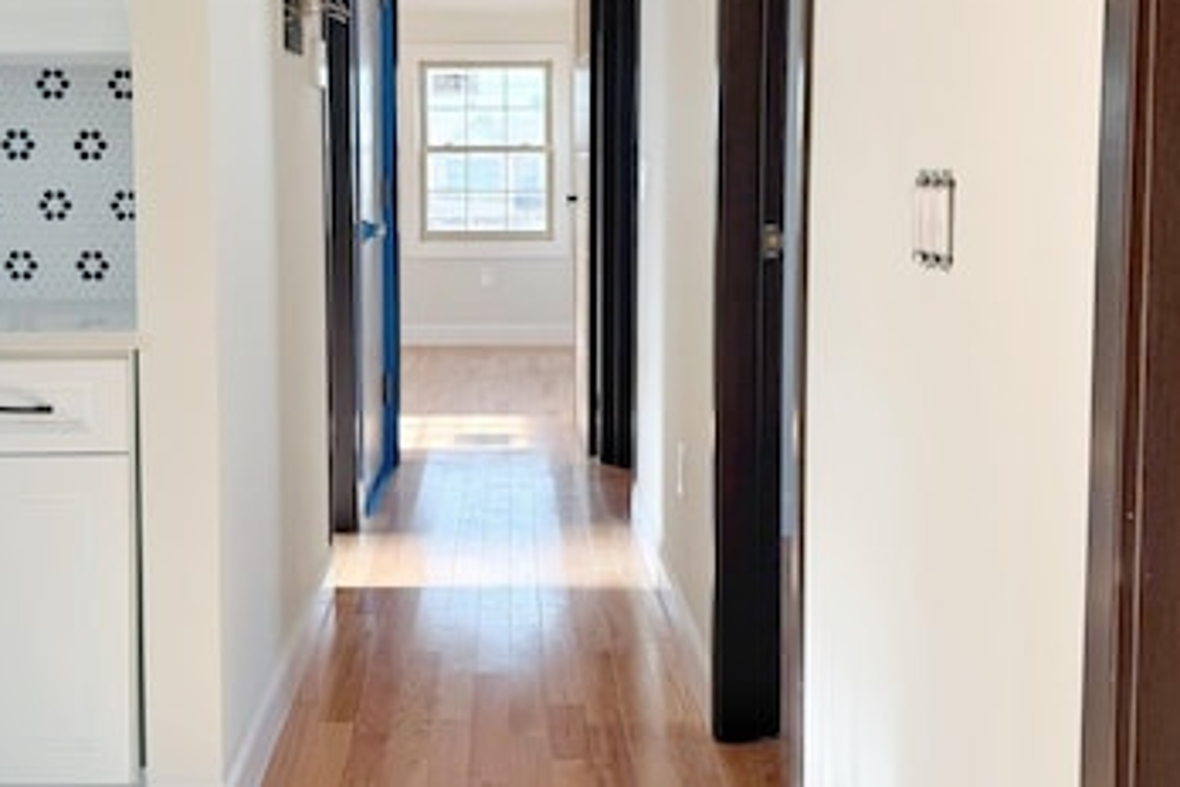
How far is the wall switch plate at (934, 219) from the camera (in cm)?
144.6
